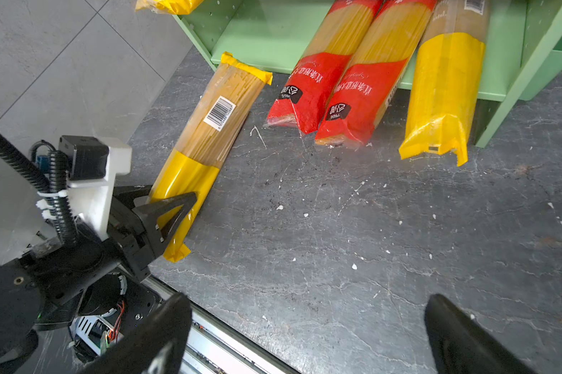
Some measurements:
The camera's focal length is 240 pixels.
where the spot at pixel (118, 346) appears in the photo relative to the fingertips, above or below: below
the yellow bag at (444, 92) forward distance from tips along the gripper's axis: 209 mm
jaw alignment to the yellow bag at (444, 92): 144 mm to the right, 38 mm up
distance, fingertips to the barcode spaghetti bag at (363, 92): 250 mm
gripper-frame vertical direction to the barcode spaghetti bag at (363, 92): up
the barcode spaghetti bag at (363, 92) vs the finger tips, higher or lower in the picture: higher
